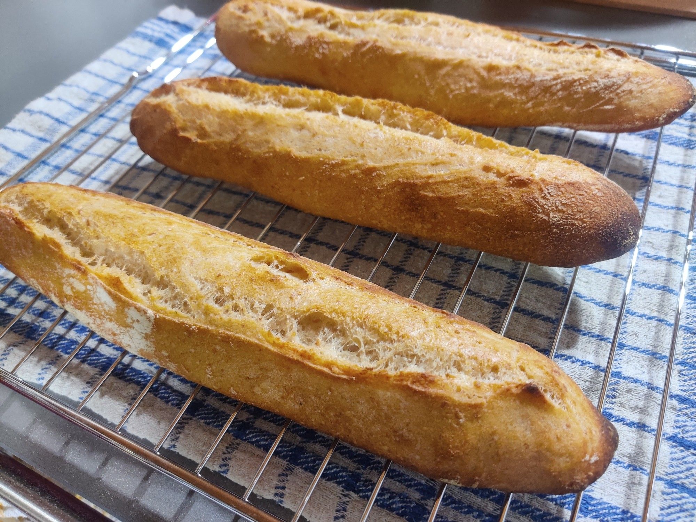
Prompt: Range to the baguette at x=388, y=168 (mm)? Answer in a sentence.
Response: From the viewpoint of this photo, the baguette at x=388, y=168 is 432 millimeters away.

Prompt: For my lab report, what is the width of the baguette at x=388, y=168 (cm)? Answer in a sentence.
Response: The width across the baguette at x=388, y=168 works out to 7.8 centimeters.

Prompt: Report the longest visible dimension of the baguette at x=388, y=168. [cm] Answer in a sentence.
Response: The actual length of the baguette at x=388, y=168 is close to 32.0 centimeters.

